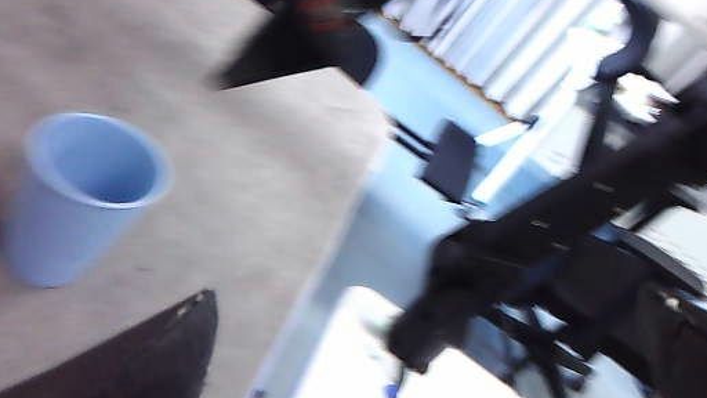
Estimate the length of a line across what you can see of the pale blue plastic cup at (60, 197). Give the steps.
Real span ≈ 12.4 cm
Edge pixels: (2, 256), (131, 127)
Span in the image = √((131 - 2)² + (256 - 127)²) = 182 px
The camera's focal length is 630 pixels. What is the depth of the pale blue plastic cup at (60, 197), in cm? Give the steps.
Depth = focal length · real span / span in the image = 630 · 12.4 / 182 = 42.9 cm
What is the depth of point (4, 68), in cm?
56.0
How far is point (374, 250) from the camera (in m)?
2.001
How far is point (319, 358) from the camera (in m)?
0.559
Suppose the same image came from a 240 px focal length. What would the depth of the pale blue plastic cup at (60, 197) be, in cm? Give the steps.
Depth = focal length · real span / span in the image = 240 · 12.4 / 182 = 16.4 cm
